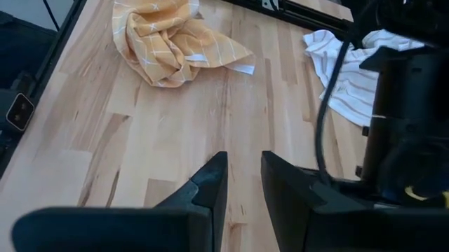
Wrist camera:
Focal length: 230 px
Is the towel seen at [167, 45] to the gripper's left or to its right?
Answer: Left.
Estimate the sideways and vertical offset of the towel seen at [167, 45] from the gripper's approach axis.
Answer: 0.105m to the left; 0.050m up.
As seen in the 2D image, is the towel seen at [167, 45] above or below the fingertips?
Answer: Above.
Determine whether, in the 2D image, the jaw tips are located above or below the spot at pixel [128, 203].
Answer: Above.
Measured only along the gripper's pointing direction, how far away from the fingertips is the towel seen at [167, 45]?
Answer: 0.309m.
